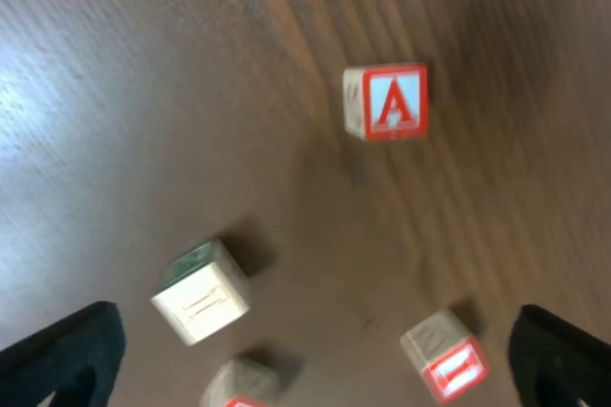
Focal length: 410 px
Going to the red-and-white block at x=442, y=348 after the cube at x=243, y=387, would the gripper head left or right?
right
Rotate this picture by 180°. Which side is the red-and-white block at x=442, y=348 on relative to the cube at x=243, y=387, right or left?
left
